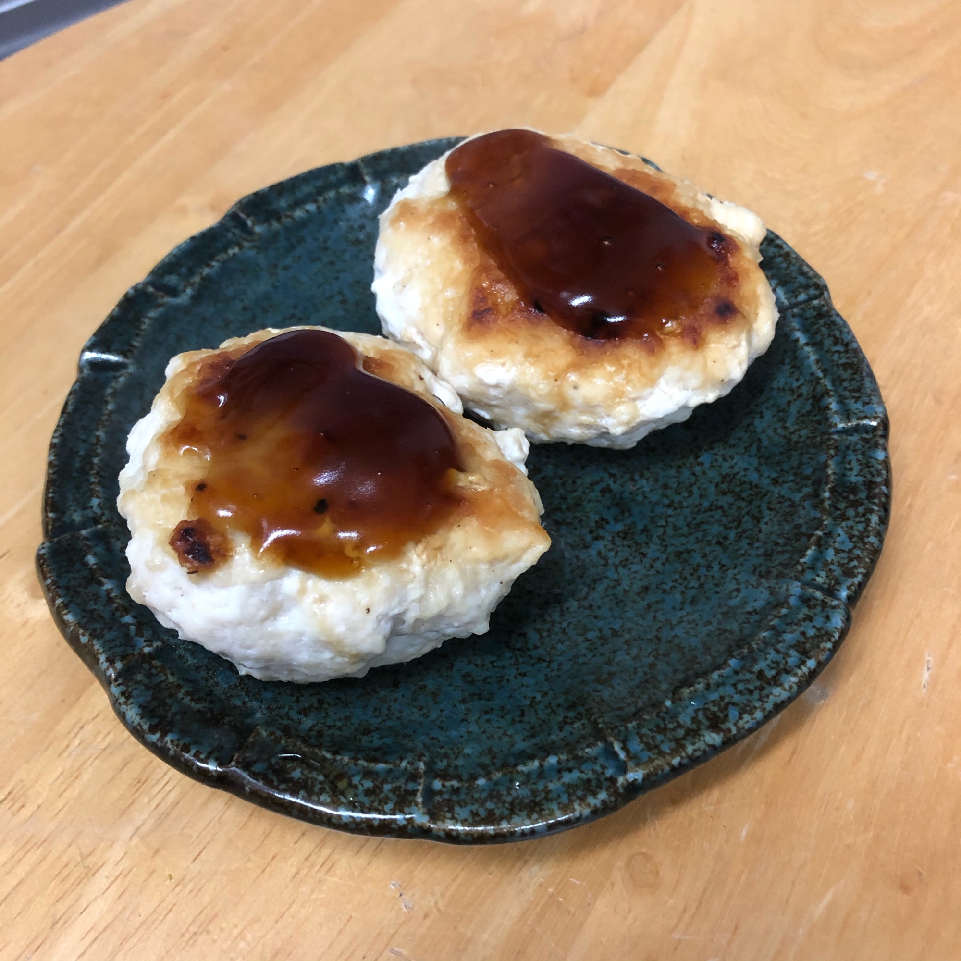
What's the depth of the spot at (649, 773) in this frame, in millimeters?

About 233 millimeters

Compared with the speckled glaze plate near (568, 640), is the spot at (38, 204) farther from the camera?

Yep

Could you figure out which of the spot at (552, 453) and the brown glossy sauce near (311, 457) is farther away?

The spot at (552, 453)

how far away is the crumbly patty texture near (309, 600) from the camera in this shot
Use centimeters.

About 23.4 centimeters

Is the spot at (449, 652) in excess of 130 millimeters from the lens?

Yep

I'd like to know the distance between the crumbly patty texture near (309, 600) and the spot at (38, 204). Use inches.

About 7.4 inches

